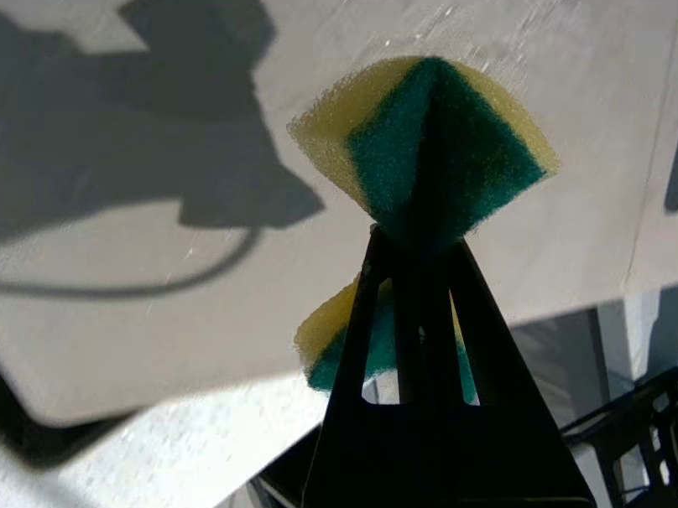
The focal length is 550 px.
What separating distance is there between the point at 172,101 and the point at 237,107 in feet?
0.08

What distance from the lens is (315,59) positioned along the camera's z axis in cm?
21.5

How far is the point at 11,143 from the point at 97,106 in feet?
0.10

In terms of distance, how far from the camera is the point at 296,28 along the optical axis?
0.21m

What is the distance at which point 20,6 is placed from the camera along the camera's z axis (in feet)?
0.60

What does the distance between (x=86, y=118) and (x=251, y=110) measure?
0.193ft

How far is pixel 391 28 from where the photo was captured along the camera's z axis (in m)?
0.22

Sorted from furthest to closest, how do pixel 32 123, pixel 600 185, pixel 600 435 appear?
pixel 600 435 > pixel 600 185 > pixel 32 123

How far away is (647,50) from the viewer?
24.2 cm

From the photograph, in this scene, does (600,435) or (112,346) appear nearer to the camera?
(112,346)

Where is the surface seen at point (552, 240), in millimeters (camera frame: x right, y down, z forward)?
(107, -7, 267)

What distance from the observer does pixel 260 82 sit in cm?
21.3

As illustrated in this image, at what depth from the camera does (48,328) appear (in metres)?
0.22

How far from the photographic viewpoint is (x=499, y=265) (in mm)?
264

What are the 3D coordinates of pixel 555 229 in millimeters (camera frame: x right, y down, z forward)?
(107, -12, 264)

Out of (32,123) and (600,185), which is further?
(600,185)

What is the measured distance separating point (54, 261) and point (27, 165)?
1.49 inches
